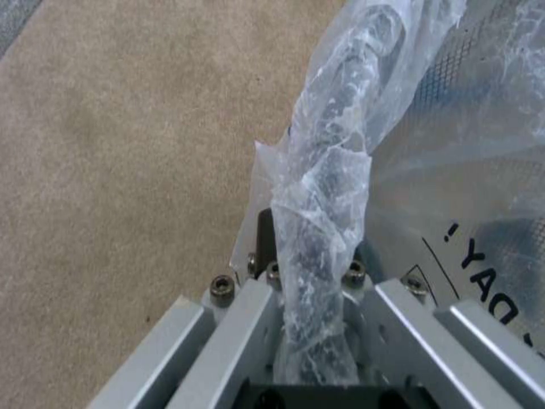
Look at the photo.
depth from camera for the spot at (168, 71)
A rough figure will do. Somewhere near 0.48 m.
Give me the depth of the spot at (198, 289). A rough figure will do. 0.37 m or so.
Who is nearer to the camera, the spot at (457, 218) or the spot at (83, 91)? It's the spot at (457, 218).
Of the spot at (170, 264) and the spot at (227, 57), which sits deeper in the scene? The spot at (227, 57) is farther.
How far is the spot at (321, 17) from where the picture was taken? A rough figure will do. It's about 0.58 m away.
